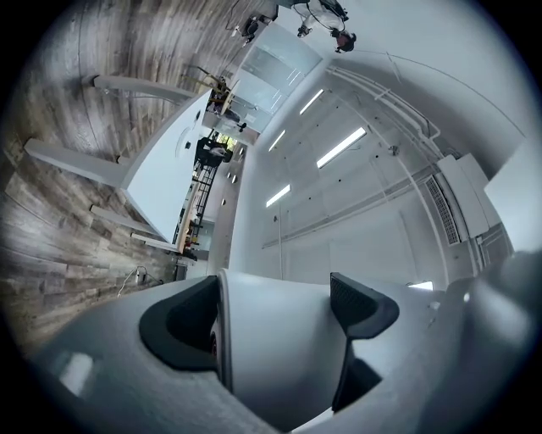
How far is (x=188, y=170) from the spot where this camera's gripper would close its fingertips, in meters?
0.894

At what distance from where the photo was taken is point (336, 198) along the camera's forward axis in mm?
2661

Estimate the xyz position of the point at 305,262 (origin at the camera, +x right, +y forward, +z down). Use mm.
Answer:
(764, 2774, 1104)

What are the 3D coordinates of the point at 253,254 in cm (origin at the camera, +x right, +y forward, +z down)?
(-61.6, 420.5, 137.9)

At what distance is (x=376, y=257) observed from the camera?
1.591m

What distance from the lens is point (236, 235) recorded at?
13.484ft

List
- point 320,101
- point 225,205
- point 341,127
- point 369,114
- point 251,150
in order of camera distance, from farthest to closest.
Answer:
point 225,205
point 251,150
point 320,101
point 341,127
point 369,114

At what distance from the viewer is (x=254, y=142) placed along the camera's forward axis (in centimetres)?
583.8

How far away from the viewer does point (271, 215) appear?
4.665 m

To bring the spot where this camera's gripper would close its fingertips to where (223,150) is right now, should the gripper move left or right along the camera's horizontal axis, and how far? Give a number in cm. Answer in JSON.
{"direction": "left", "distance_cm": 100.6}

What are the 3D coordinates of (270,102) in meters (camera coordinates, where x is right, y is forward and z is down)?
(-0.049, 4.139, -4.399)

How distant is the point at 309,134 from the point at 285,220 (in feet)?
11.088

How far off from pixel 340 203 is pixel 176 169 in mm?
2808

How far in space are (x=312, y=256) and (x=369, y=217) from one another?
54.99 inches

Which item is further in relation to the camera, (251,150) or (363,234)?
(251,150)

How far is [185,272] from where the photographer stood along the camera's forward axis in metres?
5.871

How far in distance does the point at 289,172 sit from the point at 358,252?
3733mm

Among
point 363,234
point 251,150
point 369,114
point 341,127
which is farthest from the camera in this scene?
point 251,150

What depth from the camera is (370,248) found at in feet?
5.618

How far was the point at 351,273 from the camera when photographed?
6.012ft

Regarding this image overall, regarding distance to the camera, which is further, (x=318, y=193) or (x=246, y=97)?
(x=246, y=97)

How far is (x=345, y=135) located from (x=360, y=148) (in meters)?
0.802

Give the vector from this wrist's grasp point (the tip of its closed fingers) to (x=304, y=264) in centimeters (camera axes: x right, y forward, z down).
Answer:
(73.8, 266.3, 109.1)

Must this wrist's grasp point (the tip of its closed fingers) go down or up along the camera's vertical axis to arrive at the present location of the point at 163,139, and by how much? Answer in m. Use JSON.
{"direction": "up", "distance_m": 0.254}

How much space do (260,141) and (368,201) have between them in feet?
17.958

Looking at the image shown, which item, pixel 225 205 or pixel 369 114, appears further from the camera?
pixel 225 205

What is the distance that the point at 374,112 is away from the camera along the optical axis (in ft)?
6.998
